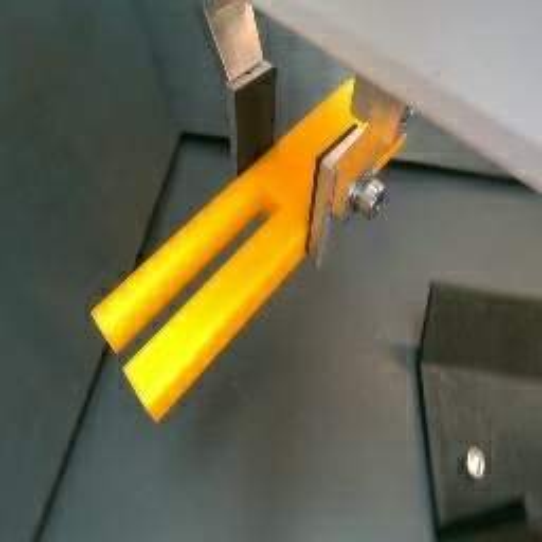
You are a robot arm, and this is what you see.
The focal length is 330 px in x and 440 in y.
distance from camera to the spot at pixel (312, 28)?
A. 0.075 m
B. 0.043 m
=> A
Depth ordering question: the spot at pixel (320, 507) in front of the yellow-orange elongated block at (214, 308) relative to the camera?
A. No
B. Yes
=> A
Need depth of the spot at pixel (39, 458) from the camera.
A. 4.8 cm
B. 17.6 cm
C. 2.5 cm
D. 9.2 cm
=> B
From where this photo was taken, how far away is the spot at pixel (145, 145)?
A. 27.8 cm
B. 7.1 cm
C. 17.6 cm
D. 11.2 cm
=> A
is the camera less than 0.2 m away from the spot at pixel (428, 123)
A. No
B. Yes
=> A
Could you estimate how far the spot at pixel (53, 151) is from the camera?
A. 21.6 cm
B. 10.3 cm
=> A
